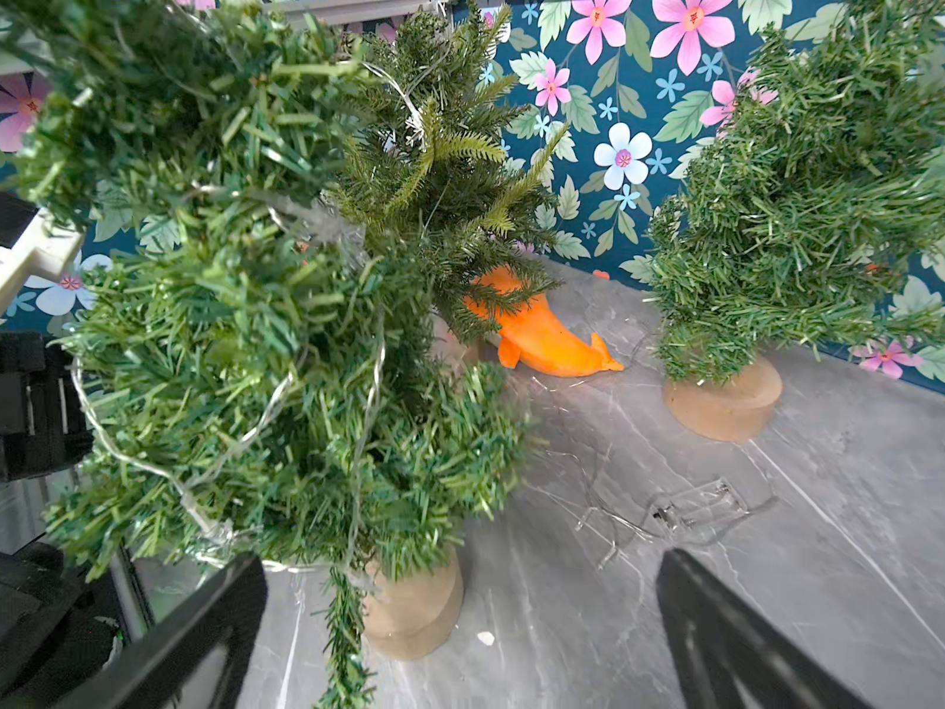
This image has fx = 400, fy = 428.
- Where does the tree at pixel column 820, row 195 sit relative to the end effector, in its frame, along all three axes?
- Right: 25.2 cm / up: 5.2 cm / forward: 22.7 cm.
- If I wanted my jaws lined up with the orange dolphin toy at pixel column 536, row 341, how far would I slide sideways?
- Right: 10.4 cm.
- How far back from the lens is the orange dolphin toy at pixel column 536, row 341?
- Approximately 49.8 cm.
